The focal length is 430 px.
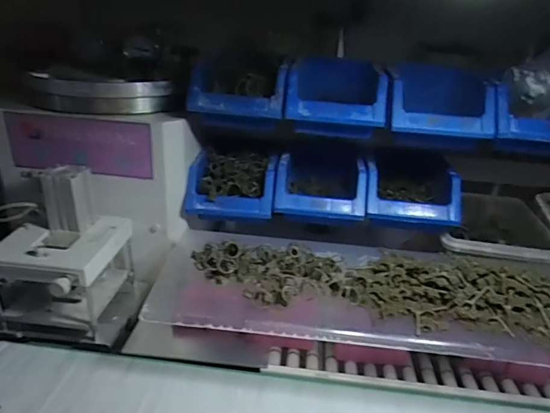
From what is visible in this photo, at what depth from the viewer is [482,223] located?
28.19 inches

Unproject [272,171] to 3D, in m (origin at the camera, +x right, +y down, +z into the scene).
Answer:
(-0.003, -0.049, 0.608)

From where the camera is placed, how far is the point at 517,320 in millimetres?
451

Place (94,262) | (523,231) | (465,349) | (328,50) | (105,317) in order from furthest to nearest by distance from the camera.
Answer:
(328,50) > (523,231) > (105,317) > (94,262) > (465,349)

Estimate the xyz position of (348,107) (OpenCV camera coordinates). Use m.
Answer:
(0.092, -0.124, 0.543)

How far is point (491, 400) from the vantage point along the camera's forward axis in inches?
18.82

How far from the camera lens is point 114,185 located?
586 millimetres

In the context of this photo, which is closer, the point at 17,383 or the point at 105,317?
the point at 17,383

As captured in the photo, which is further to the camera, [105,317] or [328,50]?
[328,50]

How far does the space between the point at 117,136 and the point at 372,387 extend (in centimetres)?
43.9

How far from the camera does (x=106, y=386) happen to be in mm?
468

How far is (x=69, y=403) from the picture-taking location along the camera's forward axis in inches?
17.65

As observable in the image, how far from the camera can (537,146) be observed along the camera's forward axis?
1.799ft

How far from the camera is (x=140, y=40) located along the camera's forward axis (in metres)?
0.603

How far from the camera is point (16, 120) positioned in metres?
0.577

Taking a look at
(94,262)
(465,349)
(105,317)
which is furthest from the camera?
(105,317)

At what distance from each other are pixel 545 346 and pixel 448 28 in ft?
1.701

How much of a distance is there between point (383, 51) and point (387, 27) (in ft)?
0.149

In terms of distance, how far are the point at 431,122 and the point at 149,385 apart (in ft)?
1.463

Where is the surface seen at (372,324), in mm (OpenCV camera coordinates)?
(101, 122, 449)

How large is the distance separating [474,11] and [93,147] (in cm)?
59.6

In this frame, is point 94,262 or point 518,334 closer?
point 518,334

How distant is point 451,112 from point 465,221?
0.256 m
